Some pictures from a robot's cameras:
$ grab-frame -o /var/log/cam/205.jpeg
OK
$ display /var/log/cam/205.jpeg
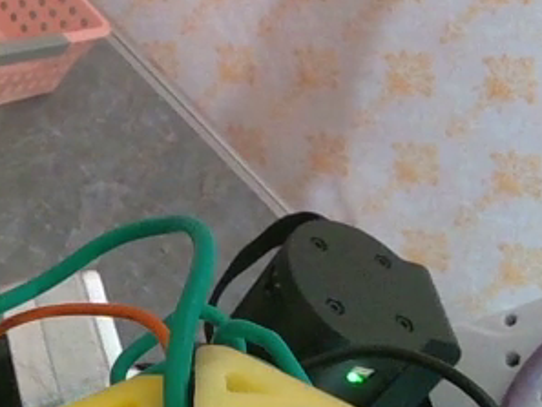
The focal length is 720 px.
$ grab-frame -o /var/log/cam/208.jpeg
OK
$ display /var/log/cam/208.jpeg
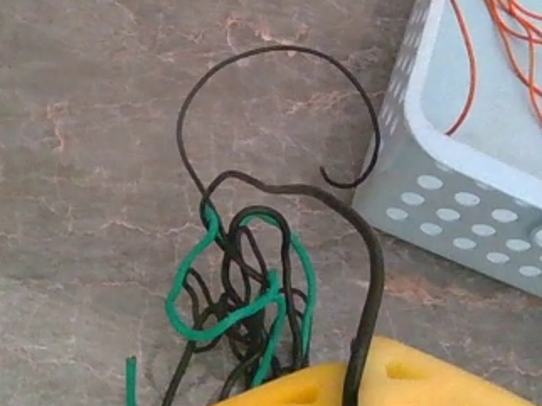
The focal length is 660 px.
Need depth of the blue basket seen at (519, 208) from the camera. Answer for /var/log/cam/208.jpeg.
Close to 8.6 inches.
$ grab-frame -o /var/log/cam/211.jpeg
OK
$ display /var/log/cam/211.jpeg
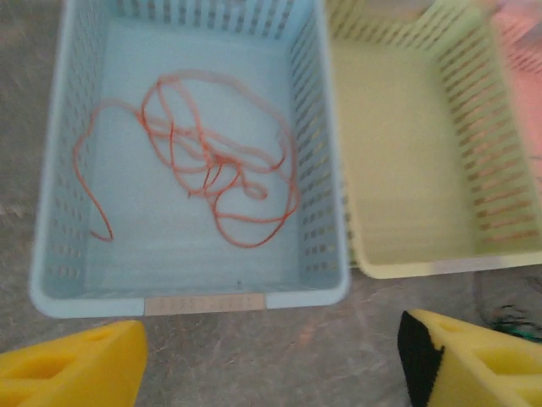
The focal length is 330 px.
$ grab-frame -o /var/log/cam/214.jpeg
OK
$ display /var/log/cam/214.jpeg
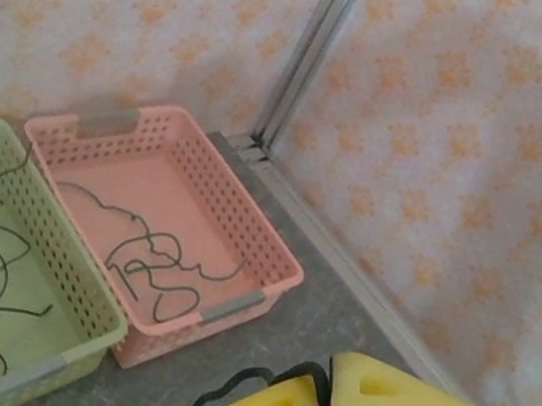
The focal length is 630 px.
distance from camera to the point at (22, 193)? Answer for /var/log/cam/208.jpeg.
It's 10.0 inches away.
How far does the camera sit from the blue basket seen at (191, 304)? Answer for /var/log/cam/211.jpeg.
8.5 inches.
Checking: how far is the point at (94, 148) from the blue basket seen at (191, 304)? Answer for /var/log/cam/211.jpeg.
Roughly 6.9 inches in a straight line.
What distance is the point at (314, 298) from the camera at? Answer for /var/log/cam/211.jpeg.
That's 9.4 inches.
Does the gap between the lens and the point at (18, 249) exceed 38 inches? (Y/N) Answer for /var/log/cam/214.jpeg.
N
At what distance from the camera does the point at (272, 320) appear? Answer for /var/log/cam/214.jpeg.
Roughly 29.8 inches.
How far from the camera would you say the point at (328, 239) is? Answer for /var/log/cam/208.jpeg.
Around 10.7 inches.
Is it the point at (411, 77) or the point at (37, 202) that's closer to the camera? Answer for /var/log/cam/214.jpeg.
Should be the point at (37, 202).
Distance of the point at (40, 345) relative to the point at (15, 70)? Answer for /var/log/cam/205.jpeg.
About 14.6 inches, straight-line.
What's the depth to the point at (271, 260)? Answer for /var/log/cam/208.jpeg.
Close to 10.3 inches.
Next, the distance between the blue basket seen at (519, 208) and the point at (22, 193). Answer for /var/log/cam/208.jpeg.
7.0 inches
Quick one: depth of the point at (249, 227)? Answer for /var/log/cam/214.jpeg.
Approximately 29.8 inches.
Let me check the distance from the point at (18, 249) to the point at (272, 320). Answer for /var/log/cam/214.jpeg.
Just about 11.4 inches.
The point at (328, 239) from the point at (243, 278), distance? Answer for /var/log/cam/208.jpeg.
Roughly 1.6 inches in a straight line.
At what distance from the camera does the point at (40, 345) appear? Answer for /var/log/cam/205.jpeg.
7.2 inches.
